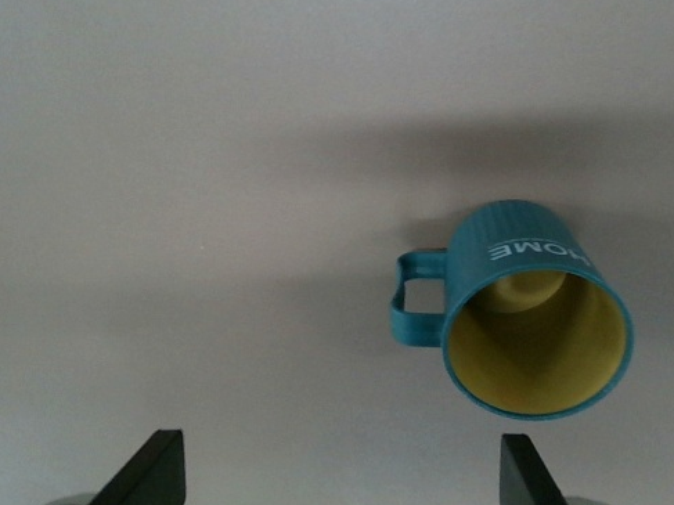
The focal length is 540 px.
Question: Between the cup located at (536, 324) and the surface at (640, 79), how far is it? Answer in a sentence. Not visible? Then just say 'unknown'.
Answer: Measured in 3D, the distance from the surface at (640, 79) to the cup located at (536, 324) is 14.6 cm.

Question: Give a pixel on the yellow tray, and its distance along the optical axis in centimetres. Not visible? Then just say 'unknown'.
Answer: unknown

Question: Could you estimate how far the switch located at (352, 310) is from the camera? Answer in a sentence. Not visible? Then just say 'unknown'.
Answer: unknown

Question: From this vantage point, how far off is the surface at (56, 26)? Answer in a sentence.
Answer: The z-distance from the camera to the surface at (56, 26) is 30.1 cm.

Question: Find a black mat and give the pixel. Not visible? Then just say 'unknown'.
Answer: unknown

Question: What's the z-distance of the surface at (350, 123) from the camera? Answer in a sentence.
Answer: Looking through the camera, the surface at (350, 123) is about 29.7 cm away.

